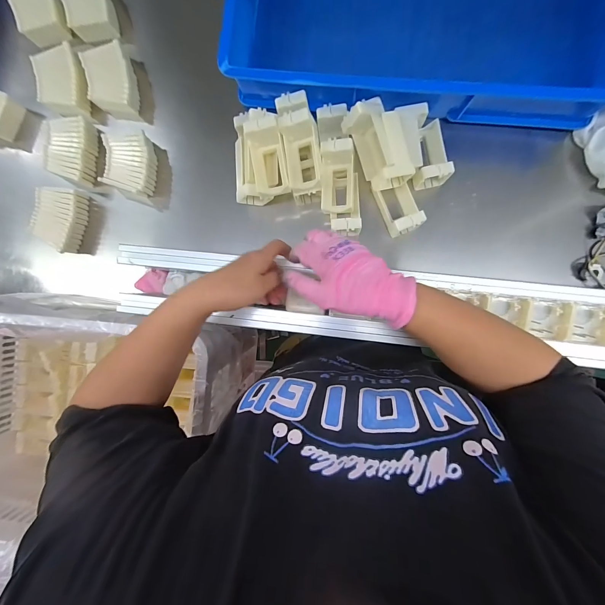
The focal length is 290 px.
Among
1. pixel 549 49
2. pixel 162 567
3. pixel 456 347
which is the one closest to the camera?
pixel 162 567

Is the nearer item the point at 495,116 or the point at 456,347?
the point at 456,347

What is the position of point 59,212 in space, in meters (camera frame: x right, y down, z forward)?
(-0.457, -0.170, 0.539)

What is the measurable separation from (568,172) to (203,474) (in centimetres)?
70.7

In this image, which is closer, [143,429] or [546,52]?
[143,429]

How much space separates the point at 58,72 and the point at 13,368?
628 mm

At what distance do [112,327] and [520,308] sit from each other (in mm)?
556

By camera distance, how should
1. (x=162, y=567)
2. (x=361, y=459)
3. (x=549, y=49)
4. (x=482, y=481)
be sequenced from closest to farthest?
1. (x=162, y=567)
2. (x=482, y=481)
3. (x=361, y=459)
4. (x=549, y=49)

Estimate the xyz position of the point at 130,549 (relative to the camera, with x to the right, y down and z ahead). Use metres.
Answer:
(-0.101, 0.144, 0.168)

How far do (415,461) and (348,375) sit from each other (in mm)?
104

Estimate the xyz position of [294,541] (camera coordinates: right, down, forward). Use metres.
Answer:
(-0.005, 0.145, 0.174)

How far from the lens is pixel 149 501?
7.54 inches

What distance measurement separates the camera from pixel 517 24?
0.49 meters

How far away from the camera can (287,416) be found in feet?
0.81

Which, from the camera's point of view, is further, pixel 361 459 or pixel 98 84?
pixel 98 84

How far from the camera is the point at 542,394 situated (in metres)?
0.26

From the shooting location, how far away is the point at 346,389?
26.8 cm

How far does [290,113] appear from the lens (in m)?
0.42

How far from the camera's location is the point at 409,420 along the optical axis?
233 millimetres

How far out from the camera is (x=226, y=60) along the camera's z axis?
0.44 meters

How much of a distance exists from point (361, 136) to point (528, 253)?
0.37 m

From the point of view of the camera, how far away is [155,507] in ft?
0.62

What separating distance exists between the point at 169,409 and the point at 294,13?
715 mm
